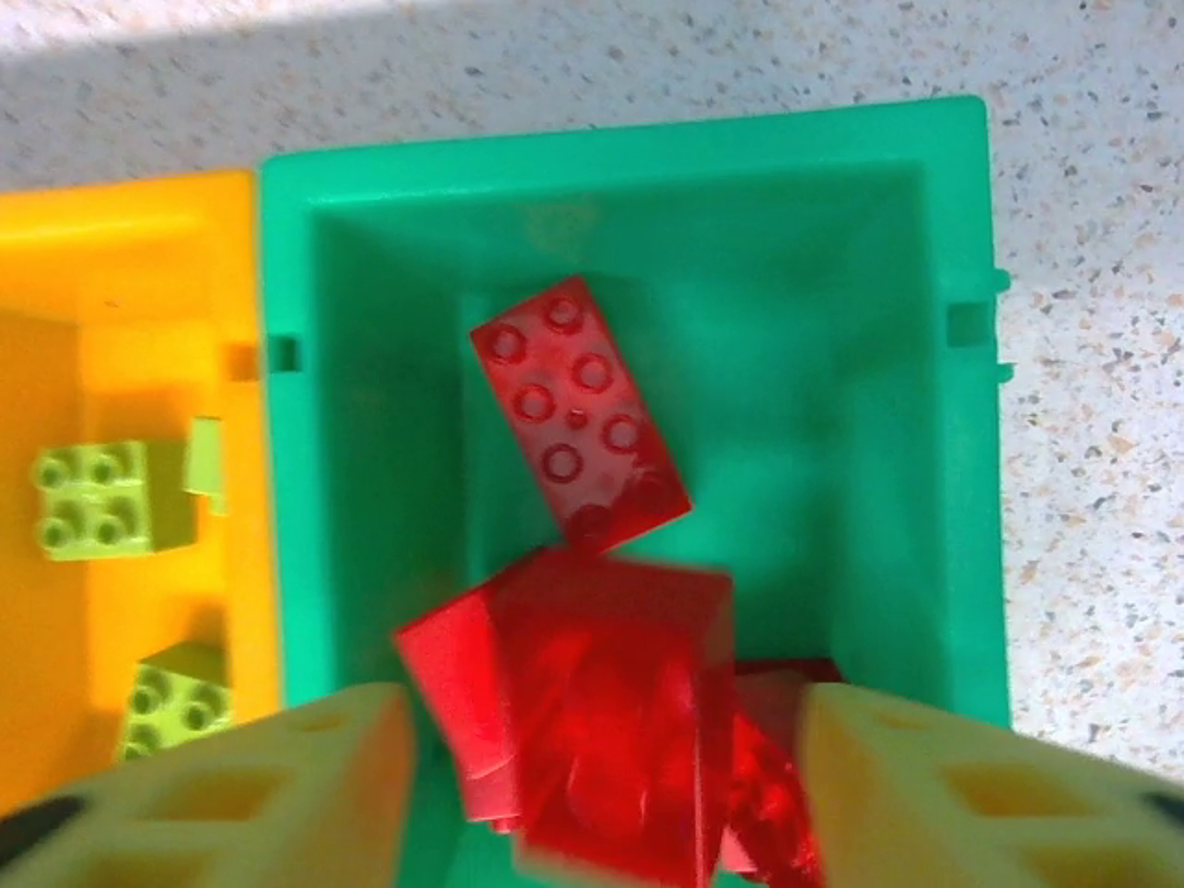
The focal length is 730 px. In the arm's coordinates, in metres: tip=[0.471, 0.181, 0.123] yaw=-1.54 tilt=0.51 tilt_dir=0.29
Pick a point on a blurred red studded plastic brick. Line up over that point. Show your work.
Blurred red studded plastic brick: at (611, 724)
Going straight down, the gripper lands at: (621, 682)
Gap right in the image ~ -0.001 m
Gap up in the image ~ -0.006 m
Image right, in the arm's axes = (cos(yaw), sin(yaw)) = (cos(-1.54), sin(-1.54)) = (0.031, -1.000)
Image up, in the arm's axes = (-sin(yaw), cos(yaw)) = (1.000, 0.031)
Move = gap right * image right + gap up * image up = -0.001 * (0.031, -1.000) + (-0.006) * (1.000, 0.031) = (-0.006, 0.001) m
Target = tip + move = (0.471, 0.181) + (-0.006, 0.001) = (0.465, 0.182) m
Distance to move = sqrt((-0.006)**2 + 0.001**2) = 0.006 m
Lined up before moving (within 0.02 m)? 0.006 < 0.02, so yes
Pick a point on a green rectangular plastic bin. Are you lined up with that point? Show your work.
Green rectangular plastic bin: at (629, 163)
Going straight down, the gripper lands at: (621, 682)
Gap right in the image ~ 0.003 m
Gap up in the image ~ 0.082 m
Image right, in the arm's axes = (cos(yaw), sin(yaw)) = (cos(-1.54), sin(-1.54)) = (0.031, -1.000)
Image up, in the arm's axes = (-sin(yaw), cos(yaw)) = (1.000, 0.031)
Move = gap right * image right + gap up * image up = 0.003 * (0.031, -1.000) + 0.082 * (1.000, 0.031) = (0.082, 0.000) m
Target = tip + move = (0.471, 0.181) + (0.082, 0.000) = (0.553, 0.181) m
Distance to move = sqrt(0.082**2 + 0.000**2) = 0.082 m
Lined up (within 0.02 m)? 0.082 >= 0.02, so no
